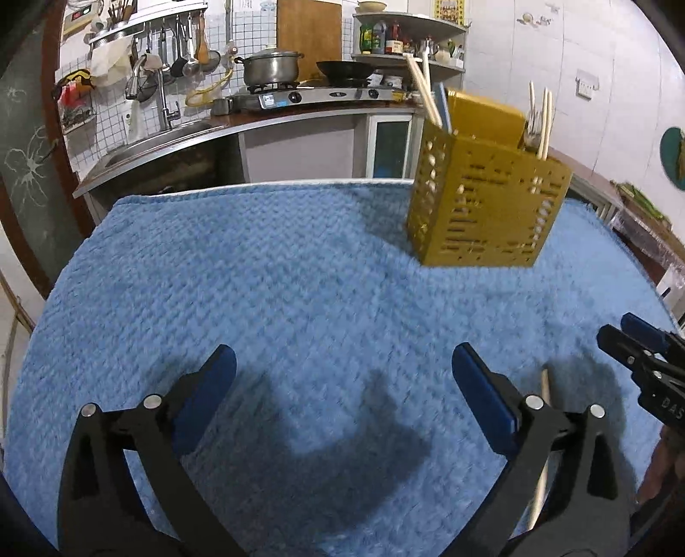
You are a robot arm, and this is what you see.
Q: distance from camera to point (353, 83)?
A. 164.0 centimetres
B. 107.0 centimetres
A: B. 107.0 centimetres
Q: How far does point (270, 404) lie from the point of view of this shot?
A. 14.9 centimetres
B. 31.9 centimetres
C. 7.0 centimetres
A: A. 14.9 centimetres
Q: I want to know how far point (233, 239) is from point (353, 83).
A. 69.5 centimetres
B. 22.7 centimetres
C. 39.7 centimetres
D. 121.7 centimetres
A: D. 121.7 centimetres
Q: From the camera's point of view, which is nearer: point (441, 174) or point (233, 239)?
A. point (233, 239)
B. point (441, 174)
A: B. point (441, 174)
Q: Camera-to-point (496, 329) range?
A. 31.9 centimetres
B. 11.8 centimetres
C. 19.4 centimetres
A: C. 19.4 centimetres
